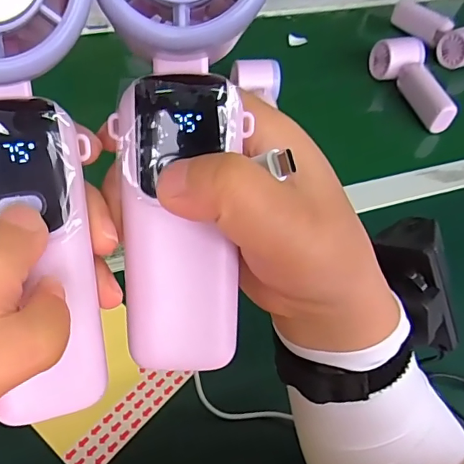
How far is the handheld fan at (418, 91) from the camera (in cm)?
67.7
